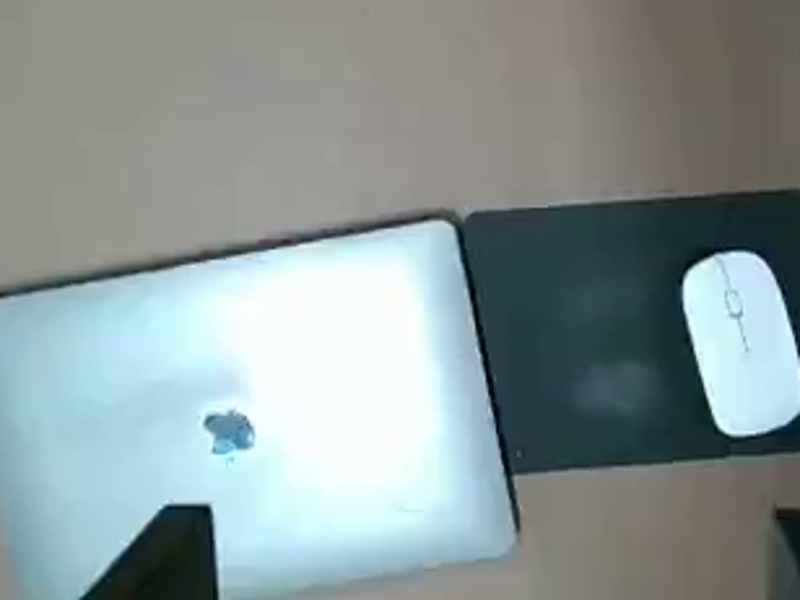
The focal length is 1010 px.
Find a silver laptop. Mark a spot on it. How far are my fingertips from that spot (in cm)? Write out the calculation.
Where the fingertips would meet: at (499, 528), depth: about 15.6 cm
Silver laptop: at (297, 388), depth: about 59.0 cm
Forward = object depth - fingertip depth = 59.0 - 15.6 = 43.4 cm
Right of the fingertips: about -14.1 cm
Down from the fingertips: about 5.9 cm
Distance = sqrt(forward^2 + right^2 + down^2) = sqrt(43.4^2 + (-14.1)^2 + 5.9^2) = 46.0 cm
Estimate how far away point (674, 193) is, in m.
0.589
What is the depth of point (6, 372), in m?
0.583
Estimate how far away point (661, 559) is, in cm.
62.9
